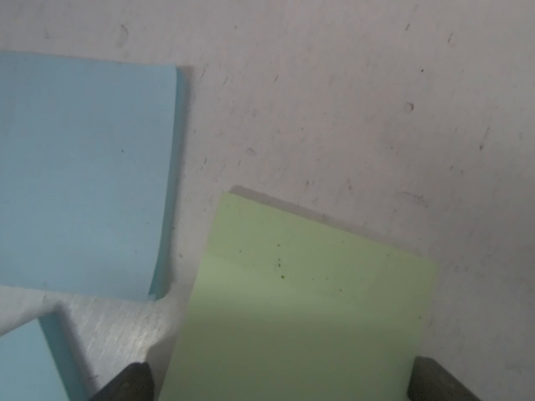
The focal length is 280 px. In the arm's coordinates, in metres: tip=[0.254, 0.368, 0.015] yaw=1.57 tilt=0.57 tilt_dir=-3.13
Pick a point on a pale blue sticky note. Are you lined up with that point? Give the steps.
Pale blue sticky note: at (60, 215)
Going straight down, the gripper lands at: (263, 370)
Error right in the image ≈ -0.073 m
Error up in the image ≈ 0.049 m
Image right, in the arm's axes = (cos(yaw), sin(yaw)) = (cos(1.57), sin(1.57)) = (0.001, 1.000)
Image up, in the arm's axes = (-sin(yaw), cos(yaw)) = (-1.000, 0.001)
Move = error right × image right + error up × image up = -0.073 × (0.001, 1.000) + 0.049 × (-1.000, 0.001) = (-0.049, -0.073) m
Goal = tip + move = (0.254, 0.368) + (-0.049, -0.073) = (0.205, 0.295) m
Distance to move = √((-0.049)² + (-0.073)²) = 0.088 m
Lined up (within 0.02 m)? 0.088 ≥ 0.02, so no
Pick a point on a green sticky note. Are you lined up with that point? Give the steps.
Green sticky note: at (301, 334)
Going straight down, the gripper lands at: (263, 370)
Error right in the image ≈ 0.013 m
Error up in the image ≈ 0.011 m
Image right, in the arm's axes = (cos(yaw), sin(yaw)) = (cos(1.57), sin(1.57)) = (0.001, 1.000)
Image up, in the arm's axes = (-sin(yaw), cos(yaw)) = (-1.000, 0.001)
Move = error right × image right + error up × image up = 0.013 × (0.001, 1.000) + 0.011 × (-1.000, 0.001) = (-0.011, 0.013) m
Goal = tip + move = (0.254, 0.368) + (-0.011, 0.013) = (0.243, 0.381) m
Distance to move = √((-0.011)² + 0.013²) = 0.017 m
Lined up (within 0.02 m)? 0.017 < 0.02, so yes
